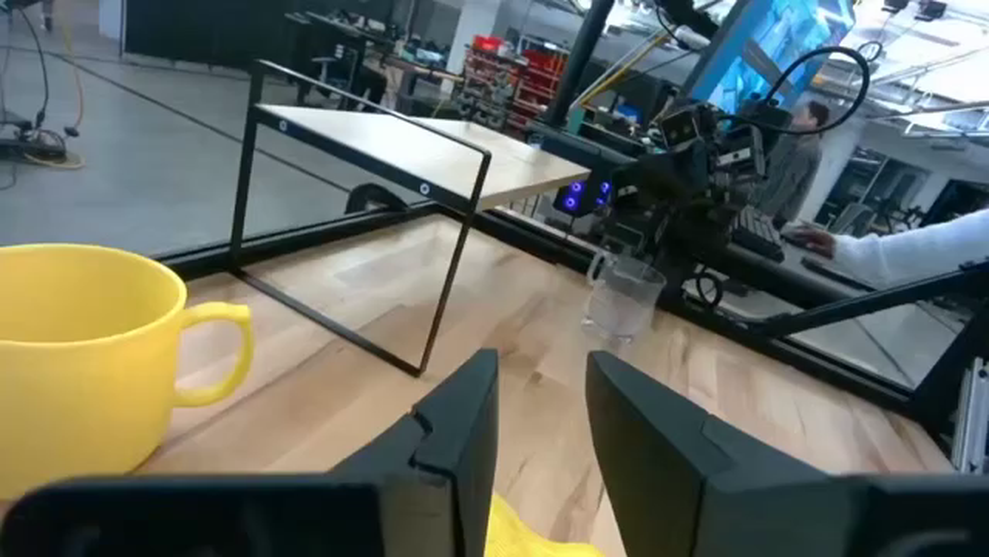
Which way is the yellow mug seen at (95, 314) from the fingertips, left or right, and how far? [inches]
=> Left: 8.7 inches.
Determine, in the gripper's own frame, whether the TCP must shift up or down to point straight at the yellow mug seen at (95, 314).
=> Down.
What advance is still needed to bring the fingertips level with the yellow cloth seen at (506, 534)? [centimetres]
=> 12.4 centimetres.
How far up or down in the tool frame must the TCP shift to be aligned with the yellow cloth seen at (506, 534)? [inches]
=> Down: 7.0 inches.
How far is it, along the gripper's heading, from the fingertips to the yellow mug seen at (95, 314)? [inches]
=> 5.4 inches.
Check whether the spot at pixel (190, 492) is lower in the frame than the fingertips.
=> Yes.
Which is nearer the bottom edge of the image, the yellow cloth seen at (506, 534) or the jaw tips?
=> The yellow cloth seen at (506, 534).
